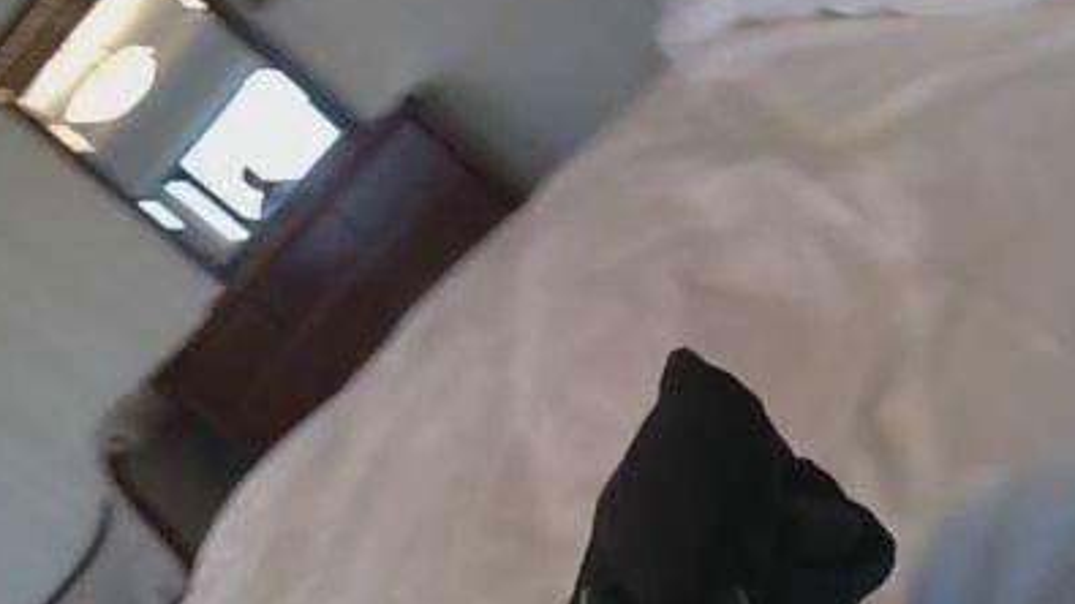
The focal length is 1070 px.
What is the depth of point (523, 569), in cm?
59.0
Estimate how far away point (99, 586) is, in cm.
369.1
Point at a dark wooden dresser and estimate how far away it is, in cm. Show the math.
Position in the image: (395, 202)
Edge pixels: (193, 416), (461, 138)
Size in the image = sqrt((461 - 193)^2 + (416 - 138)^2) = 386 px
True size: about 116.4 cm
Distance = focal length * true size / size in the image = 1070 * 116.4 / 386 = 322.7 cm
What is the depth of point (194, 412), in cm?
320.8
